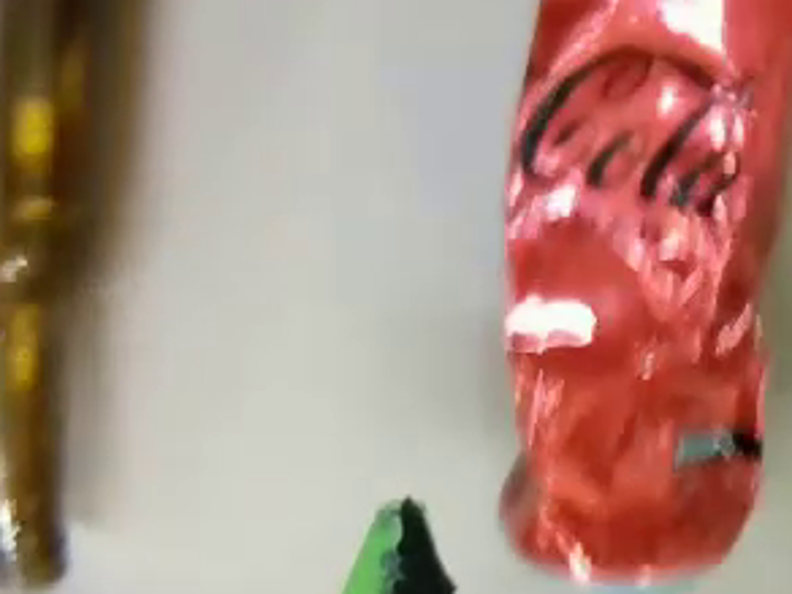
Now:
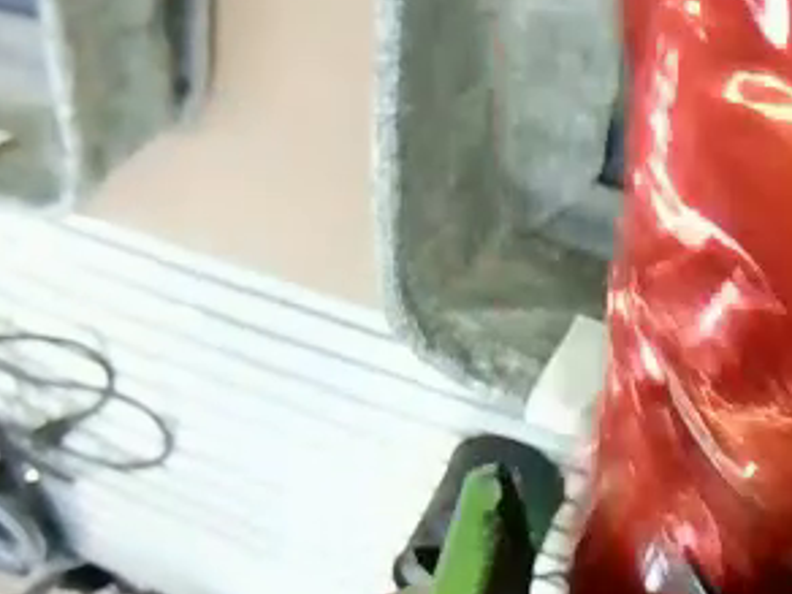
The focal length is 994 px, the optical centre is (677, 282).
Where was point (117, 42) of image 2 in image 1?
out of view
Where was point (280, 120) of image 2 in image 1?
out of view
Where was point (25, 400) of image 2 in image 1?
out of view
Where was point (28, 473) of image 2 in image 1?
out of view
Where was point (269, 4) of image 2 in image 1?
out of view
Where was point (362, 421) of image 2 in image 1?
out of view
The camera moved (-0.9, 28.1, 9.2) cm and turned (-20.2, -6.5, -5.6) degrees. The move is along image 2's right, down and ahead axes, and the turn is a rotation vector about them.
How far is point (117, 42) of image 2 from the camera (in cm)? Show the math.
Same point in image 1: out of view, so can't triangulate
Depth ~ 27.3 cm
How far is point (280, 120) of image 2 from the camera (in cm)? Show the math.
Same point in image 1: out of view, so can't triangulate
Depth ~ 35.1 cm
